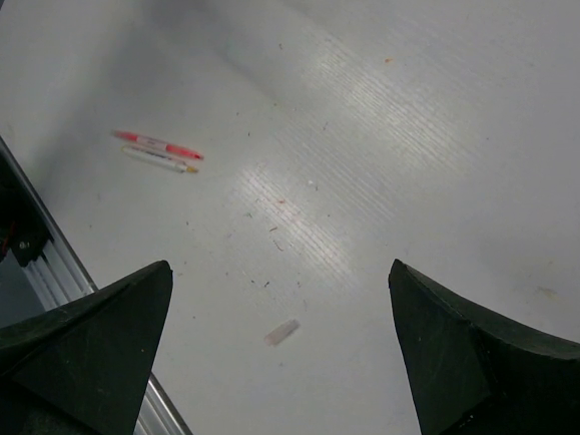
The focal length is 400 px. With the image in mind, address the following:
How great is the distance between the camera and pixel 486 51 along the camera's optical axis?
29.1 centimetres

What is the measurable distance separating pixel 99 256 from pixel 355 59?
0.376 meters

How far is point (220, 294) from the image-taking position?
1.301ft

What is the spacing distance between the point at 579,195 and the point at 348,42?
0.215 m

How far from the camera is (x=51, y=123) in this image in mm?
548

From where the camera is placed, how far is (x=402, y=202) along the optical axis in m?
0.315

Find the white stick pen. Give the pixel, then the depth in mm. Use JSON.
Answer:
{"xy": [161, 159], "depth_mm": 441}

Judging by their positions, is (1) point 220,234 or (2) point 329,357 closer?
(2) point 329,357

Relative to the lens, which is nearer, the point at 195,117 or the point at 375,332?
the point at 375,332

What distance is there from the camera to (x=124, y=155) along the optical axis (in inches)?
18.60

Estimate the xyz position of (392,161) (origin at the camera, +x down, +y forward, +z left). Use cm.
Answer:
(-4.5, 32.1, -8.3)

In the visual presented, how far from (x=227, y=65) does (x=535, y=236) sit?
31.7cm

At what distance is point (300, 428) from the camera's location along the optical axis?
349mm

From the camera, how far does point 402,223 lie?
1.033 ft

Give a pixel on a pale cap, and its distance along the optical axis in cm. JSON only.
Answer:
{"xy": [281, 331], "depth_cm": 36.2}

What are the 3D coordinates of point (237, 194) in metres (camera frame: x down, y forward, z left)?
(-0.022, 0.392, 0.052)

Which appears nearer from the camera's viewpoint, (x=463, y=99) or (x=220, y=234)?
(x=463, y=99)

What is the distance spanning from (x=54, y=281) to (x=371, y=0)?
1.668 feet

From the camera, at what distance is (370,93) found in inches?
13.07
